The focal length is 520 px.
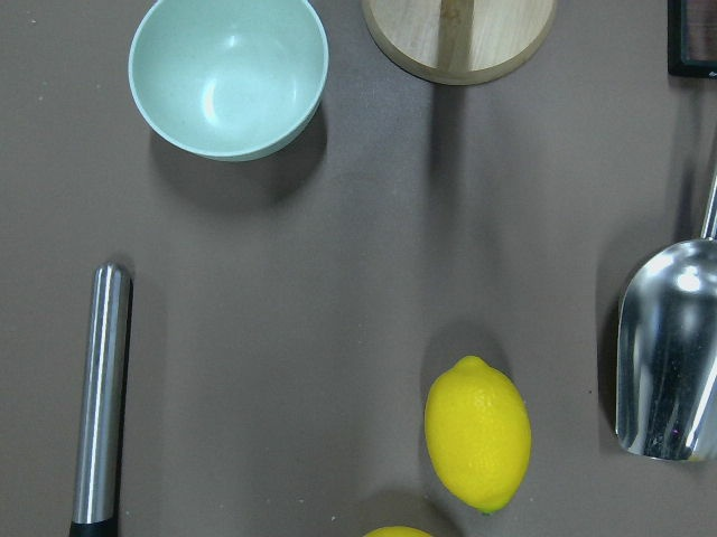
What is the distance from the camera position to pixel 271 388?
368mm

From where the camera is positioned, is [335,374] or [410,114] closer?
[335,374]

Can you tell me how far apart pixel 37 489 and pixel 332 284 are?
25.2 cm

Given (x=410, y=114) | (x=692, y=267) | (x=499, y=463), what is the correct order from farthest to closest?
(x=410, y=114)
(x=692, y=267)
(x=499, y=463)

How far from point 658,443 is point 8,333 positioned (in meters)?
0.466

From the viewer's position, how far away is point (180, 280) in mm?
382

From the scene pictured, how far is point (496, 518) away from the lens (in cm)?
35.1

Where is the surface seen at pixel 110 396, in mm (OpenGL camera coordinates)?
(-170, -89, -354)

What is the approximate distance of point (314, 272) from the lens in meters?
0.380

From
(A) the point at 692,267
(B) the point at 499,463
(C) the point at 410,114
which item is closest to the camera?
(B) the point at 499,463

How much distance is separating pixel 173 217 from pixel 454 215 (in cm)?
21.0

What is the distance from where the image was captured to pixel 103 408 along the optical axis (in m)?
0.350

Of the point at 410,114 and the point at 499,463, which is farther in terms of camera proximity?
the point at 410,114

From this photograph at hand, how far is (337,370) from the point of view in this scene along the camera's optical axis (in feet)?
1.209

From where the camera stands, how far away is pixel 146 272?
1.258 ft

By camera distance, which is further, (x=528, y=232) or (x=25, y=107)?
(x=25, y=107)

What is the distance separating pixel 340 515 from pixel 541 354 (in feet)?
0.587

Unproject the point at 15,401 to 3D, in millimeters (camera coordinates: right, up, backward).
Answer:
(-249, -97, -372)

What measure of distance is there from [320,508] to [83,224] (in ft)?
0.890

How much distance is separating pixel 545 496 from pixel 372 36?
0.360 meters

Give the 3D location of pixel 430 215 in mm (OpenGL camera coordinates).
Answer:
(52, 38, -383)

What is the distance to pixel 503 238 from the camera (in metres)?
0.379

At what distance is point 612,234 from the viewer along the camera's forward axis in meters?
0.377
